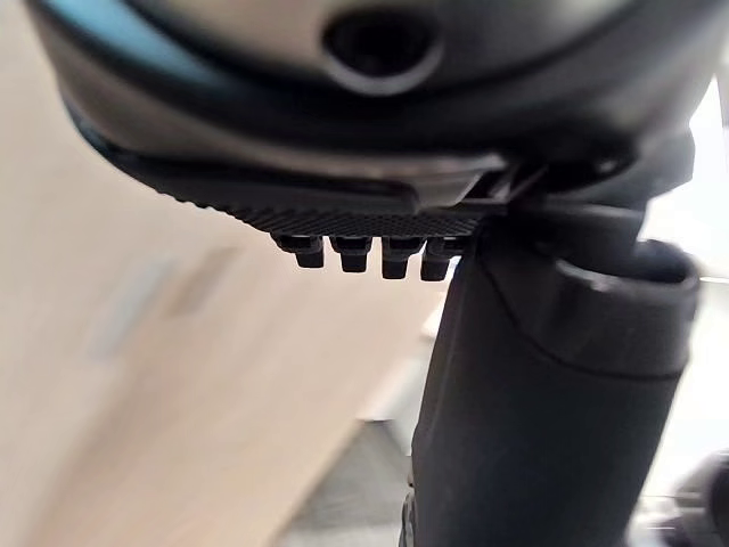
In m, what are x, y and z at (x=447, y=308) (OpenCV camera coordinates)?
(0.015, 0.004, 0.073)

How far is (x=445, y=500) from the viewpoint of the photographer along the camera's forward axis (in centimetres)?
6.4

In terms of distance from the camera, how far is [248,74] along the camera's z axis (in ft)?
0.14

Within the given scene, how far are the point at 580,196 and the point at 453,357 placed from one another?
33 mm

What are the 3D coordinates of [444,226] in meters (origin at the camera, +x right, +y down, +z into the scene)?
(0.015, -0.014, 0.076)

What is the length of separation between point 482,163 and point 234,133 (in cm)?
3.5

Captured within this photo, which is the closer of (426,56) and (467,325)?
(426,56)

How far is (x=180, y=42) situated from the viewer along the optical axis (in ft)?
0.13

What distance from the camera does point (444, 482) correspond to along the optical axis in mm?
65

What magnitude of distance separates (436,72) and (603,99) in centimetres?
2.1

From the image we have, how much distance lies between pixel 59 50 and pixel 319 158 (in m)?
0.03

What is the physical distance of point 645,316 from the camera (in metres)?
0.05

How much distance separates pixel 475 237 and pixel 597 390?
1.21 inches

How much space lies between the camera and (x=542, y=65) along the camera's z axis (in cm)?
3.9

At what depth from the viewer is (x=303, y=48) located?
0.04 m

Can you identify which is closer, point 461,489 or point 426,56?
point 426,56

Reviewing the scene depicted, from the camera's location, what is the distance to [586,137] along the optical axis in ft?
0.15

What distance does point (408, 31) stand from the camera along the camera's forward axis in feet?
0.12

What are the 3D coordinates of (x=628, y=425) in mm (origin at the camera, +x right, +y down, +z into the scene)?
(38, 20, 51)
